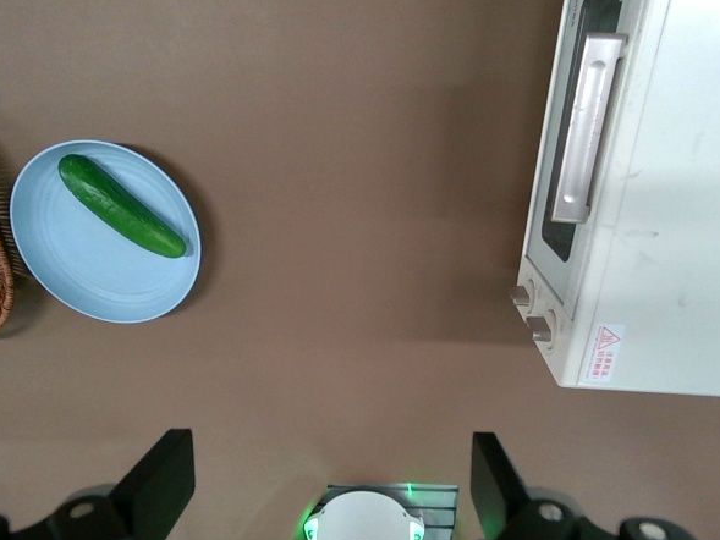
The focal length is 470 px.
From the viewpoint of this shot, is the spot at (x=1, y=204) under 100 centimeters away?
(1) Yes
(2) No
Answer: 1
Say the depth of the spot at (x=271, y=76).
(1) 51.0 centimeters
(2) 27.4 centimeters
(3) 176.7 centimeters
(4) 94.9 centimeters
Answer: 1
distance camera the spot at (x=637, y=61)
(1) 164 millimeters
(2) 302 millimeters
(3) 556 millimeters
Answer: 2
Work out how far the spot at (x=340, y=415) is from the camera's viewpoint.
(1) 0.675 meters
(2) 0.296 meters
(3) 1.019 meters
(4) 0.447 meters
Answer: 1
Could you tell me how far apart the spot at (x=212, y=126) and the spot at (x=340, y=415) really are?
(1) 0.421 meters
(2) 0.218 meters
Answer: 1
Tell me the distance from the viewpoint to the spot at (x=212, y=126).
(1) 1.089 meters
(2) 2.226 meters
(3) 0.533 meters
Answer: 3
